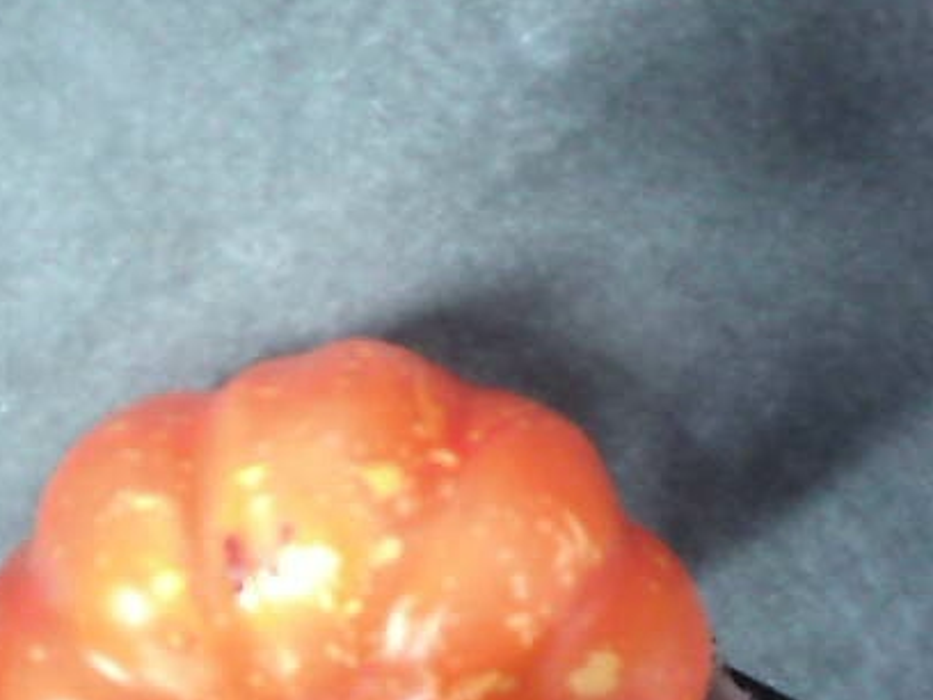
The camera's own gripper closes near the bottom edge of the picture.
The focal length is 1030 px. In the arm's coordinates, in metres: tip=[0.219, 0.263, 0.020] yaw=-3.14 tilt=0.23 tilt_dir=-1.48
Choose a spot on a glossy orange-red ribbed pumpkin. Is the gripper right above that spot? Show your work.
Glossy orange-red ribbed pumpkin: pixel (323, 671)
Going straight down, the gripper lands at: (330, 680)
Offset right in the picture: about 0.000 m
Offset up in the picture: about 0.016 m
Picture right, in the arm's axes = (cos(yaw), sin(yaw)) = (cos(-3.14), sin(-3.14)) = (-1.000, -0.002)
Picture up, in the arm's axes = (-sin(yaw), cos(yaw)) = (0.002, -1.000)
Move = offset right * picture right + offset up * picture up = 0.000 * (-1.000, -0.002) + 0.016 * (0.002, -1.000) = (0.000, -0.016) m
New position = tip + move = (0.219, 0.263) + (0.000, -0.016) = (0.219, 0.247) m
Length of the move = sqrt(0.000^2 + (-0.016)^2) = 0.016 m
Lined up (within 0.02 m)? 0.016 < 0.02, so yes
